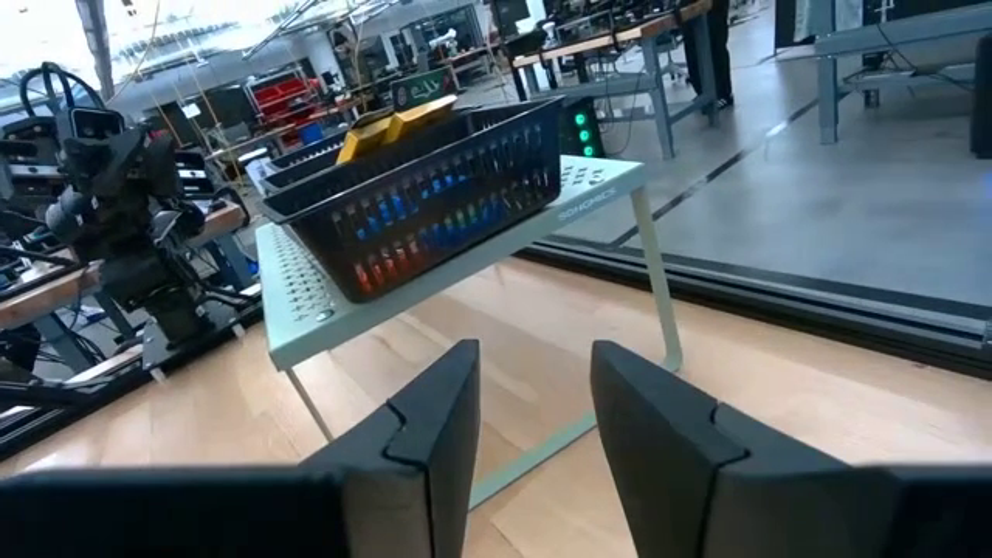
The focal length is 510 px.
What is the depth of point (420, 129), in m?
0.341
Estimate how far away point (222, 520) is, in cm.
3.5
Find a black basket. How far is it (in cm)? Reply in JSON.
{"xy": [394, 210], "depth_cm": 22.8}
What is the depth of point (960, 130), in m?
2.333
